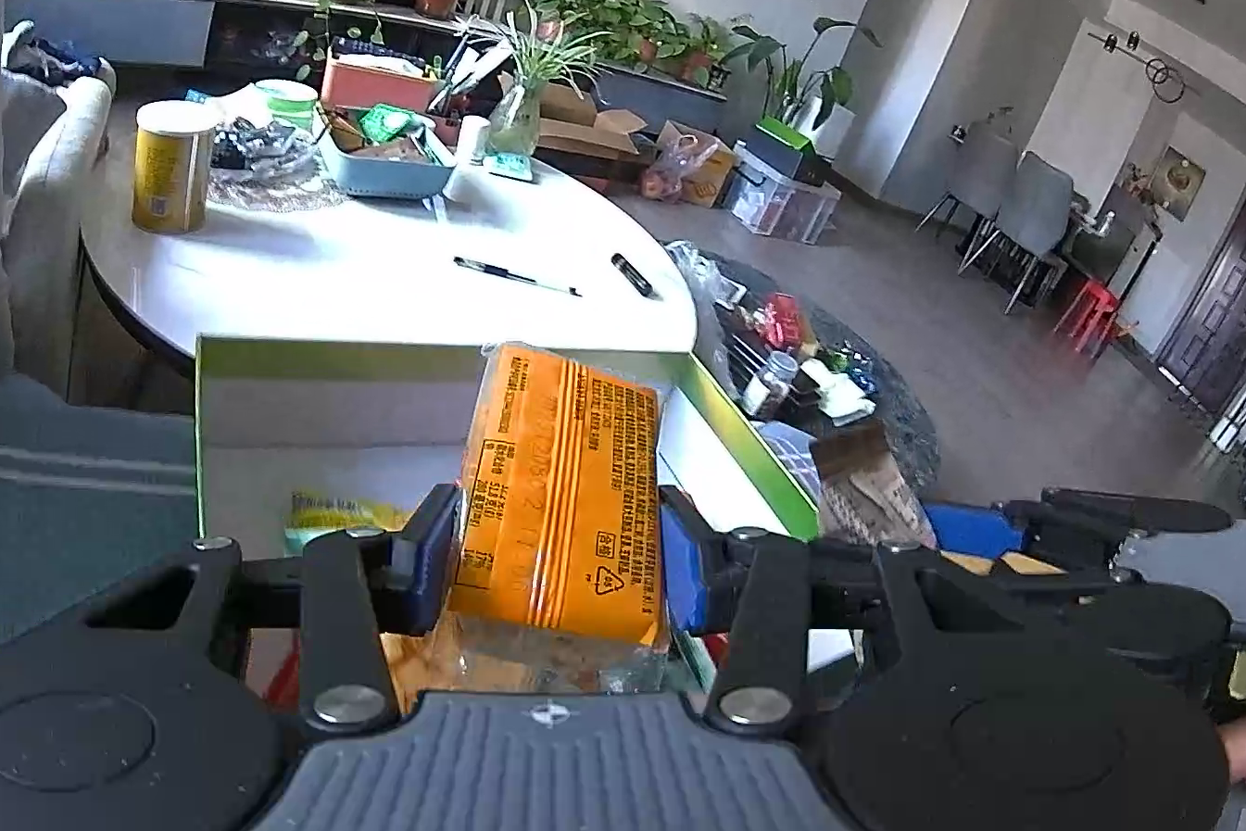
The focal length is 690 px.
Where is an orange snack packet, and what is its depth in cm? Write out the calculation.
Location: (562, 441)
Edge pixels: (462, 482), (656, 502)
Span in the image = sqrt((656 - 462)^2 + (502 - 482)^2) = 195 px
Physical span: about 3.8 cm
Depth = focal length * physical span / span in the image = 690 * 3.8 / 195 = 13.4 cm
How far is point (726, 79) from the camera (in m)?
2.73
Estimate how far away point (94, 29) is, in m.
1.53
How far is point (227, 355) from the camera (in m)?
0.28
